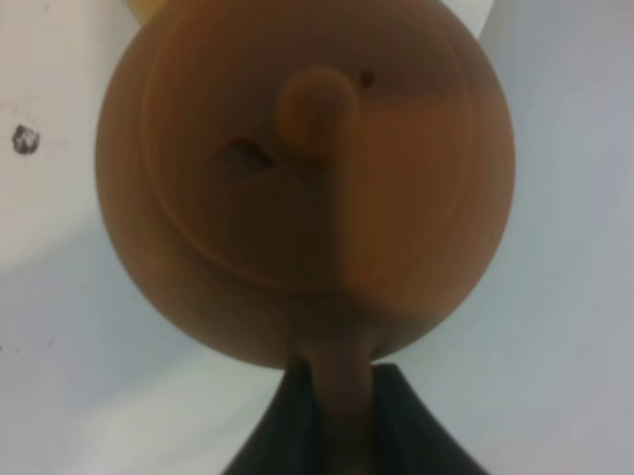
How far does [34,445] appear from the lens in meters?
0.237

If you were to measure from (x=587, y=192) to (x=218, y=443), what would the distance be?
24.3cm

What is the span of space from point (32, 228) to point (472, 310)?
0.248 m

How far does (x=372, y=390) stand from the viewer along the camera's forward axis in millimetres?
104

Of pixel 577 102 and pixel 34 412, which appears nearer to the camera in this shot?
pixel 34 412

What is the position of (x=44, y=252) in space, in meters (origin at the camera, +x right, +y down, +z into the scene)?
(-0.092, 0.005, 0.204)

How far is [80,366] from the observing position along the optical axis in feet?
0.769

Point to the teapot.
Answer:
[307, 178]

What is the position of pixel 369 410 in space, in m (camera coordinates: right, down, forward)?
(0.009, 0.030, 0.105)

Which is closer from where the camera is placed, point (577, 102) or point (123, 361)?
point (123, 361)

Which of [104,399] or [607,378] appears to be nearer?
[104,399]

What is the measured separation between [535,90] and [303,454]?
0.278m

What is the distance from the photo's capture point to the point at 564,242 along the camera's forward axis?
13.86 inches

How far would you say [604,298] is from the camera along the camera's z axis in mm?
382

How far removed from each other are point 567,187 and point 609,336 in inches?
4.85

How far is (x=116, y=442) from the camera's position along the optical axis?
0.263m

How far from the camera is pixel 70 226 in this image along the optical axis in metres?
0.206

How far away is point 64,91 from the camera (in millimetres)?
185
